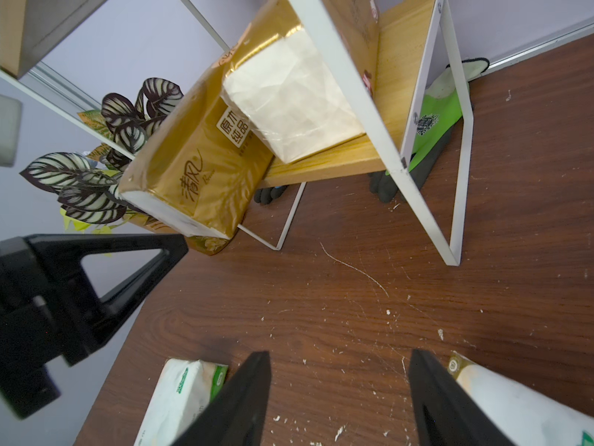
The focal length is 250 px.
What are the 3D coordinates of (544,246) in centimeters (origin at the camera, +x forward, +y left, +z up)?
(20.0, -22.7, -2.1)

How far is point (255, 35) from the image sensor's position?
0.156 m

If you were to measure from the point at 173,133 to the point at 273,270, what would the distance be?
0.922 feet

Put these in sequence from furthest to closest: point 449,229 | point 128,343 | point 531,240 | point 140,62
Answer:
point 128,343 > point 140,62 > point 449,229 > point 531,240

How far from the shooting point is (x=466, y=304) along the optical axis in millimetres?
222

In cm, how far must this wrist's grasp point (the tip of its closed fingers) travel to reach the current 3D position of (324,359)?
22.7

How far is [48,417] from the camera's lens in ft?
1.990

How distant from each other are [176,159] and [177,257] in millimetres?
71

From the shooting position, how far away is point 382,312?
27.4 cm

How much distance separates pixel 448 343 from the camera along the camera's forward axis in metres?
0.218

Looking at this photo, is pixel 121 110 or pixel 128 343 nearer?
pixel 121 110

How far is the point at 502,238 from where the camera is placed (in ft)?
0.741

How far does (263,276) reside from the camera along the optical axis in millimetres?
445

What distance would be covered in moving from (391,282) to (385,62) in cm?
21.1

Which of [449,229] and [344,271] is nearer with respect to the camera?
[449,229]

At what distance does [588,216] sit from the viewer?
18.8cm

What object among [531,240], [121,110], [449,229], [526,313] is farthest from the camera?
[121,110]

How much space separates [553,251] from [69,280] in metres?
0.352

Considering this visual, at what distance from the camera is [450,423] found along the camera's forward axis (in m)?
0.059

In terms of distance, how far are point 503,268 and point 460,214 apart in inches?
2.79

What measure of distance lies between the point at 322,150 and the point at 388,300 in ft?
0.589

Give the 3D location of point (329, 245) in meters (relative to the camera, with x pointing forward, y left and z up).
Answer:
(0.379, -0.053, -0.032)

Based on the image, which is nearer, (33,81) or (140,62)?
(140,62)

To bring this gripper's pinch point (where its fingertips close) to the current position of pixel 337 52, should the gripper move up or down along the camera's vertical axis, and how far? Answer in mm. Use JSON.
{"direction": "up", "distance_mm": 120}

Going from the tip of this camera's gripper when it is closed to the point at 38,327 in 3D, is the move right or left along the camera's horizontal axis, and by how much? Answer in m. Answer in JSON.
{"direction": "left", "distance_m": 0.133}

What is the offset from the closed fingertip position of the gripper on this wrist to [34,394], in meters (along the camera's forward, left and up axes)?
(0.033, 0.128, -0.020)

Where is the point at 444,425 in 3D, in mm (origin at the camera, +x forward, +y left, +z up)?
(62, -40, -51)
